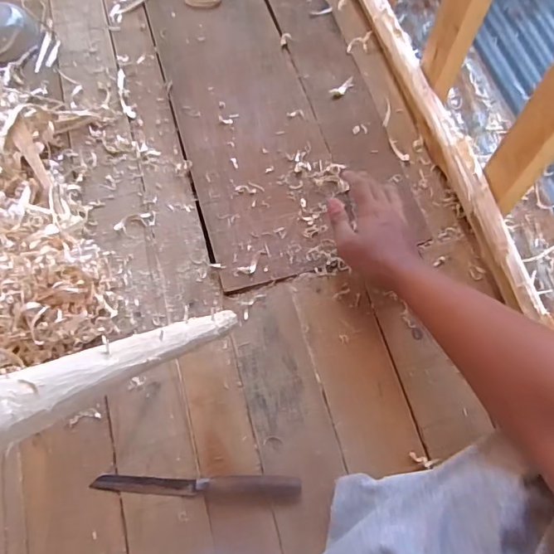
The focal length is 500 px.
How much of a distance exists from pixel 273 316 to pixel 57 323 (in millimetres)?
243

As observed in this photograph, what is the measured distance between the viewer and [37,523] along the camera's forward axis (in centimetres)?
50.6

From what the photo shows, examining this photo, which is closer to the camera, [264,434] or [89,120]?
[264,434]

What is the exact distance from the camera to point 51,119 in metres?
0.689

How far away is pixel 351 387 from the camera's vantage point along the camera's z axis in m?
0.572

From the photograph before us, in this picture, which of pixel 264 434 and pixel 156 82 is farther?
pixel 156 82

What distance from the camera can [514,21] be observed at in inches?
55.46

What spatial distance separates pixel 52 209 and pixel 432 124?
500mm

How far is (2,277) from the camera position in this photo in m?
0.553

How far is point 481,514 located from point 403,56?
23.61 inches

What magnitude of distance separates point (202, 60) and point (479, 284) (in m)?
0.516

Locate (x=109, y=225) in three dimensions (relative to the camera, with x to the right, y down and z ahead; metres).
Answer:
(-0.212, -0.065, 0.636)

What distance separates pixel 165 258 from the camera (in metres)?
0.629

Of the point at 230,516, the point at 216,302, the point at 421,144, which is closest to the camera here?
the point at 230,516

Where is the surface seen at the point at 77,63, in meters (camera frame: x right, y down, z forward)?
(-0.300, -0.321, 0.754)

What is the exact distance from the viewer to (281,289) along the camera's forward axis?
61.1cm

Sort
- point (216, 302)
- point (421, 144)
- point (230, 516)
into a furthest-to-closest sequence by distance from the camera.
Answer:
point (421, 144) > point (216, 302) > point (230, 516)

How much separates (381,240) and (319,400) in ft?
0.628

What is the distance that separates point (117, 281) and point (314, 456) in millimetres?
307

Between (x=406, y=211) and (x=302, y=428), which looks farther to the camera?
(x=406, y=211)

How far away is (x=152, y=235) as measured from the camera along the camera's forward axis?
0.641 metres

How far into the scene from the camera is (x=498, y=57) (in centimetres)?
136.2

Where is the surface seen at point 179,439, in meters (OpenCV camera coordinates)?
(-0.105, 0.176, 0.542)
